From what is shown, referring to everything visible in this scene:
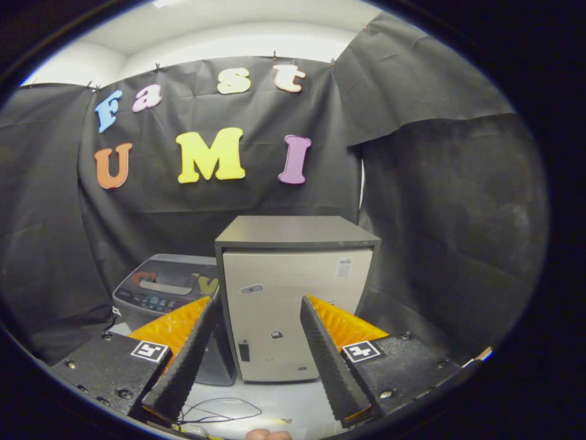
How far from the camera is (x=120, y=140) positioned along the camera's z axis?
0.793 meters

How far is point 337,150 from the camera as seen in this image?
101.2 centimetres

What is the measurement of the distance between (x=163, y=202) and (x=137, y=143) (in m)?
0.471

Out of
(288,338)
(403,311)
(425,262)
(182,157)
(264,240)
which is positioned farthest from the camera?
(182,157)

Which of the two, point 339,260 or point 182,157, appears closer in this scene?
point 339,260

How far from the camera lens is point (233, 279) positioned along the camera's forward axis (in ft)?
1.376

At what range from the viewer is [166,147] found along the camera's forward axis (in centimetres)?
85.8

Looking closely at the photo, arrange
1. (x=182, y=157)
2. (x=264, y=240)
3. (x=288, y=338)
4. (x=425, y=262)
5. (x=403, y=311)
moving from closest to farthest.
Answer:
1. (x=264, y=240)
2. (x=288, y=338)
3. (x=425, y=262)
4. (x=403, y=311)
5. (x=182, y=157)

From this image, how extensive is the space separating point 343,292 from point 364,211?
693 mm

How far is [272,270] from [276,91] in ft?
3.471

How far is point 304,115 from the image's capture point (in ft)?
3.128

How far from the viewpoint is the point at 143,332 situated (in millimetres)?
69

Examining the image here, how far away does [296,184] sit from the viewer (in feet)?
3.467

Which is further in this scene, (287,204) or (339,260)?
(287,204)

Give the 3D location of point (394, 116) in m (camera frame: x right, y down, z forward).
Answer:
(0.413, -0.454, 0.601)

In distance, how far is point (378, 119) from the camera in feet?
2.317

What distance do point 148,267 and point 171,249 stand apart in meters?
0.390

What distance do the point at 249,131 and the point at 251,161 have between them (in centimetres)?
18.3

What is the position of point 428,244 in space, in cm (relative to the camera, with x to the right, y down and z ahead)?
(50.1, 9.4, 60.6)

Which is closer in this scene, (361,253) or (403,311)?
(361,253)

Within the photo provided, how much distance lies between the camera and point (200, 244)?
3.400ft

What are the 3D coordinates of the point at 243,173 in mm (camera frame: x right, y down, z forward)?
(-241, -269, 964)

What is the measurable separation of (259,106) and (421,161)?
83.3cm
